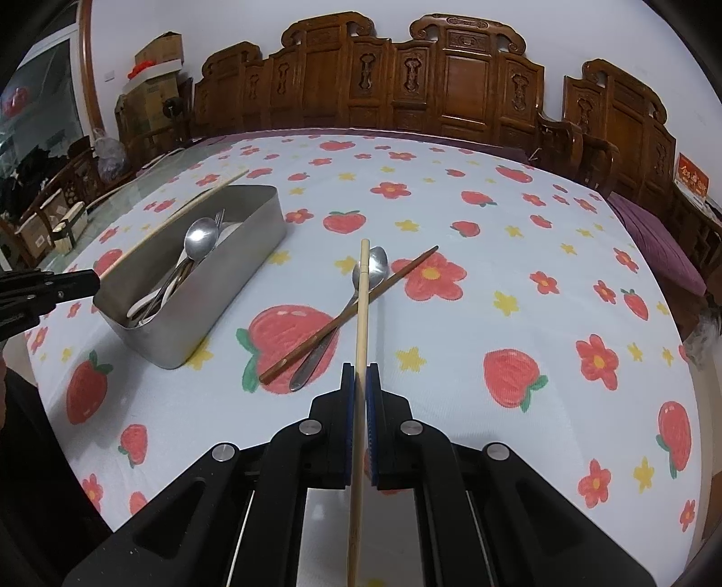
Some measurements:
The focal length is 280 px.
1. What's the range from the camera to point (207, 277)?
Looks like 0.195 meters.
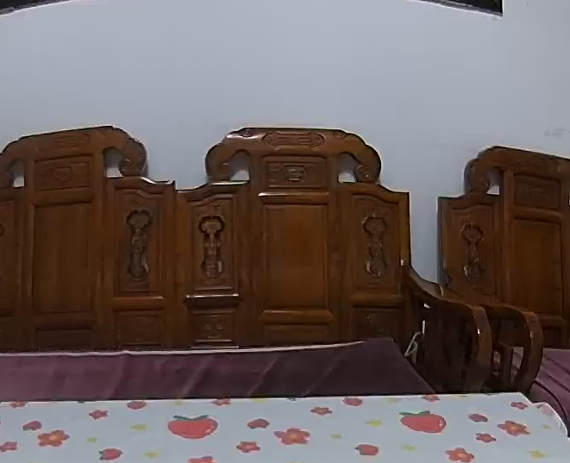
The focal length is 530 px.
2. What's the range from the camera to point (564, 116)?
Looks like 1.669 meters.
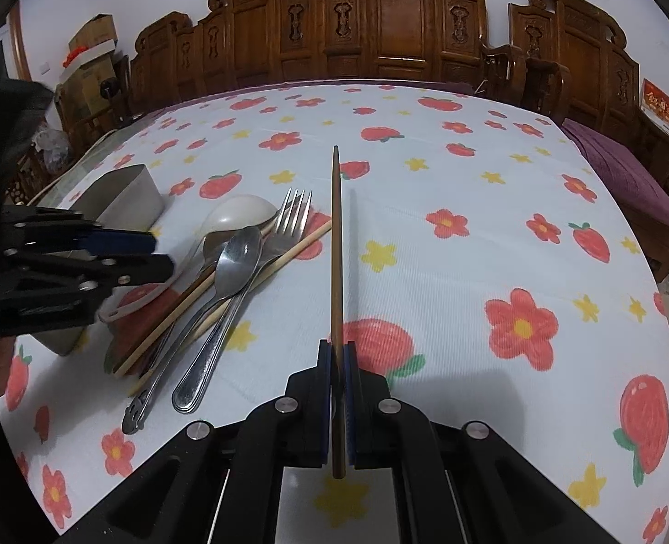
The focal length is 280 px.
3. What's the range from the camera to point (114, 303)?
Looks like 0.188 meters.
